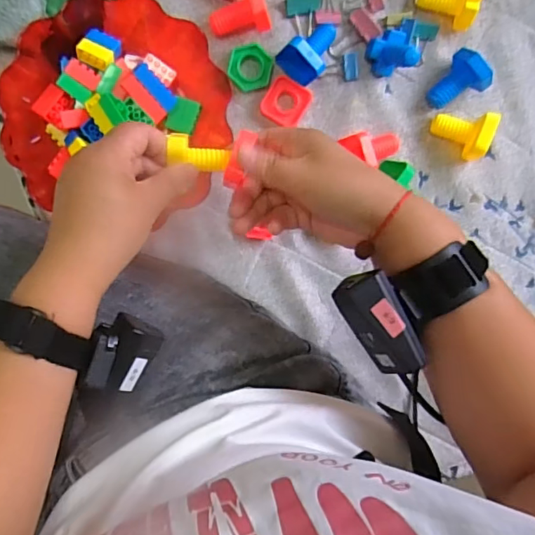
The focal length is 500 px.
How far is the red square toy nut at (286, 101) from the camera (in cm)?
50.8
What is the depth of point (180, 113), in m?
0.486
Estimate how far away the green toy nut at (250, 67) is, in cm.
49.7
